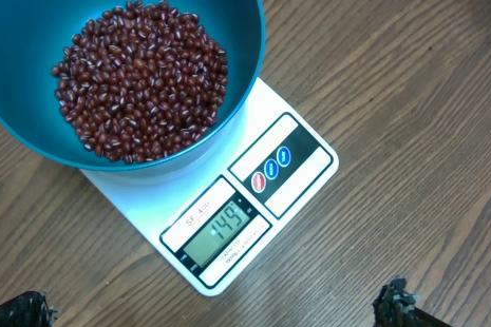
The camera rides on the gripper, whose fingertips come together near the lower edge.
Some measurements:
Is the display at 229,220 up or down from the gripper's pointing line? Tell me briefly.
Move down.

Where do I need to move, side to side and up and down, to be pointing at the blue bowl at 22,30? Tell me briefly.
Translate 12.8 cm to the left and 6.9 cm up.

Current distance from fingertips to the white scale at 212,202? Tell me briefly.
16.5 cm away.

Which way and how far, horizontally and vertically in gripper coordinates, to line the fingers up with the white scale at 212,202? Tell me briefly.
Go 0.2 cm to the left and 4.9 cm down.

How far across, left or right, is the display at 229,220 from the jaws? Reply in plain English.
1.1 cm to the right to line up with the display at 229,220.

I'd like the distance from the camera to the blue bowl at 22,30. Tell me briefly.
Roughly 22.5 cm.

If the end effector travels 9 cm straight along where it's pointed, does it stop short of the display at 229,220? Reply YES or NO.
YES

